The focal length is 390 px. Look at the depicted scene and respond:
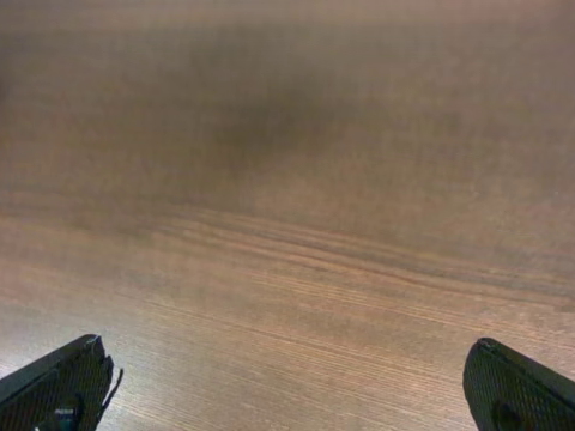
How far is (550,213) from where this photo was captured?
1.060 feet

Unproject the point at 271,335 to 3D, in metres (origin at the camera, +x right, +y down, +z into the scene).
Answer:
(-0.015, 0.110, 0.356)

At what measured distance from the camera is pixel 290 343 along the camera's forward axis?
1.147 ft

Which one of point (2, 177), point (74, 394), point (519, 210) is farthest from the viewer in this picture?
point (2, 177)

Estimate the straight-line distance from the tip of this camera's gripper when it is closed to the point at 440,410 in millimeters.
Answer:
270

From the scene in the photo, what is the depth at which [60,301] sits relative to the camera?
1.398 feet

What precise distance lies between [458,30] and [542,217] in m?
0.205

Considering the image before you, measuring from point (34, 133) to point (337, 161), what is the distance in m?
0.410

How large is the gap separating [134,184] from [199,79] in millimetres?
146

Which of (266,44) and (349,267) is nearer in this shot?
(349,267)

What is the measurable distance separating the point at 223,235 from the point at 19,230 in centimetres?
27.3

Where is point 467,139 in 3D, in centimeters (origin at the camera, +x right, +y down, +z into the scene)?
(16.7, -7.0, 35.8)

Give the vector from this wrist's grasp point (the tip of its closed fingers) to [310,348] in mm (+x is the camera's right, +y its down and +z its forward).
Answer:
(21, 83, 248)

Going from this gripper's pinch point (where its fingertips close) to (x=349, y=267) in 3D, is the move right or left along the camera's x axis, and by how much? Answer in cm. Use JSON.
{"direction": "right", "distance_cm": 5.6}

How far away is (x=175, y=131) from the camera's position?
1.474ft

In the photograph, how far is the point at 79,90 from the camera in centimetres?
51.1

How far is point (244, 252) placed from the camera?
0.385 m

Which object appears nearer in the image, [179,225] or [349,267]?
[349,267]

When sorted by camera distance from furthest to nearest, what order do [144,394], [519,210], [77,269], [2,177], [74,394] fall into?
[2,177] → [77,269] → [144,394] → [519,210] → [74,394]

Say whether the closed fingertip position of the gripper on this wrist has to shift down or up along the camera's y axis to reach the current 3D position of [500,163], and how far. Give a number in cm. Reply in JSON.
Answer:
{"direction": "up", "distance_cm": 8.1}

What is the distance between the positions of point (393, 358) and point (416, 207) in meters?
0.133

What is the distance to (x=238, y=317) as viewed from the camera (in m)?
0.368

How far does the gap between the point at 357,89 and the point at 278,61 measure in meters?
0.100

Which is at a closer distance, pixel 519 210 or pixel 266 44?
pixel 519 210

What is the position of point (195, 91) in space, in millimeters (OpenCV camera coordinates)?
(-108, -147, 459)

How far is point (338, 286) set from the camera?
1.154 ft

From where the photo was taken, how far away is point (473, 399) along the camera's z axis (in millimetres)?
93
